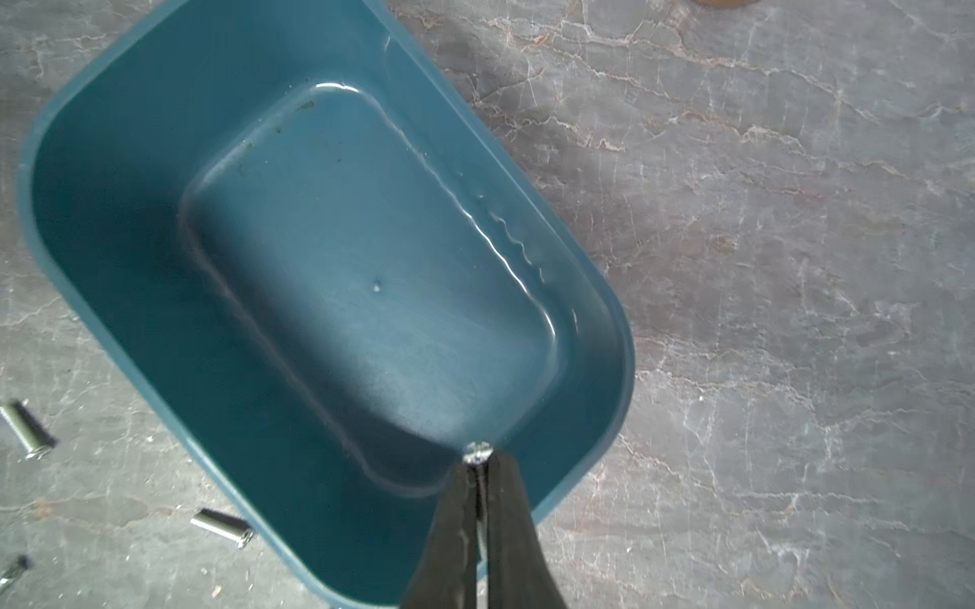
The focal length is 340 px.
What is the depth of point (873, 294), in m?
0.22
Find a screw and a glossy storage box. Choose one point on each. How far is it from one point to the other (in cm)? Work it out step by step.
Screw: pixel (228, 527), depth ≈ 19.7 cm
Glossy storage box: pixel (306, 252), depth ≈ 20.1 cm
Difference in the image plane ≈ 15.5 cm
Depth difference = 20.1 - 19.7 = 0.4 cm
Straight-line distance = sqrt(difference in the image plane^2 + depth difference^2) = sqrt(15.5^2 + 0.4^2) = 15.5 cm
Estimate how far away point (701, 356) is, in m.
0.21
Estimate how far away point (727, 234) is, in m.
0.22
